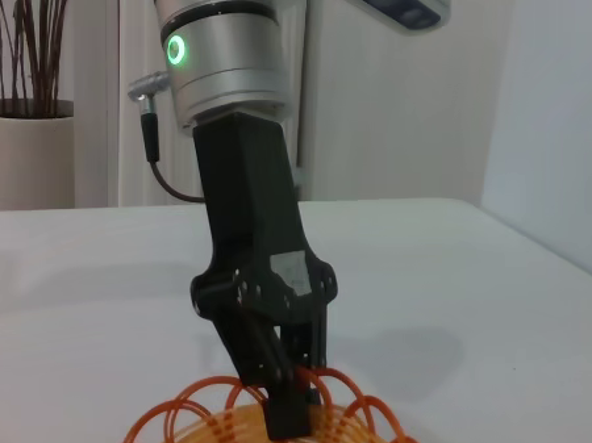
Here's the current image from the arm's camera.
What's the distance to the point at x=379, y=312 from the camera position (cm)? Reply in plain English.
The camera sees the point at x=379, y=312 at a depth of 56.7 cm.
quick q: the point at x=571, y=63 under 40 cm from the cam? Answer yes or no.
No
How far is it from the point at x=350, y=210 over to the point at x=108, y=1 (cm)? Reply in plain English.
In the real scene, the point at x=350, y=210 and the point at x=108, y=1 are separated by 116.7 cm, point to point.
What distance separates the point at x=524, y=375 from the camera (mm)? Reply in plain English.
In this image, the depth of the point at x=524, y=375 is roughly 493 mm.
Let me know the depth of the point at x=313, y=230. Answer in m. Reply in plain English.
From the lens, the point at x=313, y=230 is about 0.728 m away.
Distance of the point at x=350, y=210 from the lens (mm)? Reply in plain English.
The depth of the point at x=350, y=210 is 792 mm.
